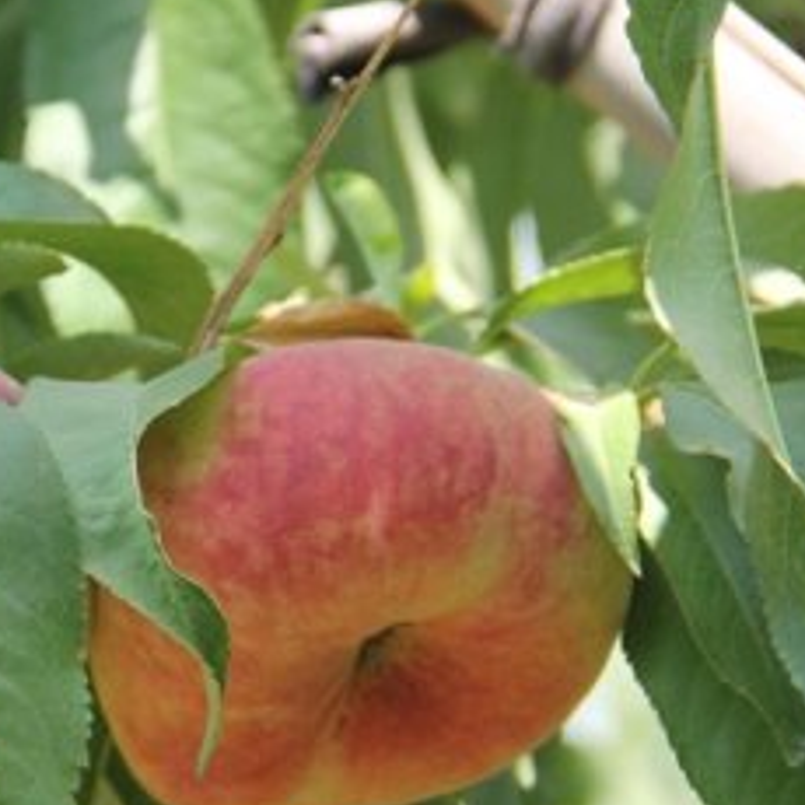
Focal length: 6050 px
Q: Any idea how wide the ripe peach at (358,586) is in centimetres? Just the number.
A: 7.1
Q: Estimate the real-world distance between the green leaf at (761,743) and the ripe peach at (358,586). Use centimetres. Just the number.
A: 6.1
